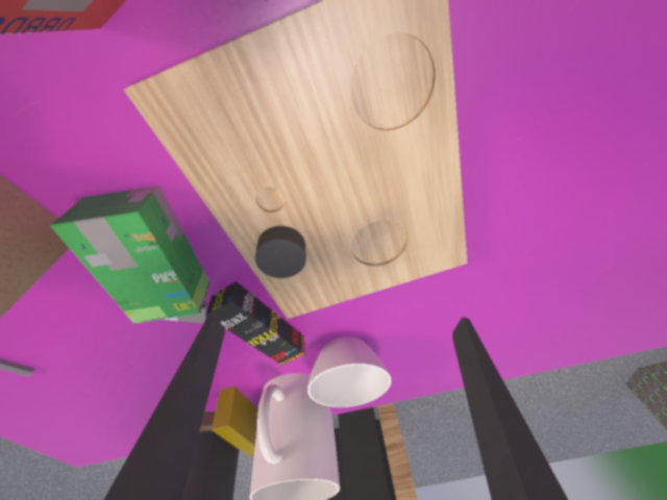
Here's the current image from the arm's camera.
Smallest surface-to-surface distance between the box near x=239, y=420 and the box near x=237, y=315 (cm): 9.3 cm
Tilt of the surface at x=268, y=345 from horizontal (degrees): 0 deg
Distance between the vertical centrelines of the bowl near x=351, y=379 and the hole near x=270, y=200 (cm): 20.1 cm
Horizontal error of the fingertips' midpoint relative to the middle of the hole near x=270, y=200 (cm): 3.7 cm
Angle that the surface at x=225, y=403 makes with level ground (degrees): 90 deg
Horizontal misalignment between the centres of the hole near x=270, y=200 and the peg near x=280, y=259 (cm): 3.7 cm
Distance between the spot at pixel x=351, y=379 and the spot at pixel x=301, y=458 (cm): 8.9 cm
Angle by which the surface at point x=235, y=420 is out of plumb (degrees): 1 deg
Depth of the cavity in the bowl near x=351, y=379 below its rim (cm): 3.7 cm
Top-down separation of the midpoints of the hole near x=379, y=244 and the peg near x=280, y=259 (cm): 7.2 cm
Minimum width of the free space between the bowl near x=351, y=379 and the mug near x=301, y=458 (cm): 1.3 cm
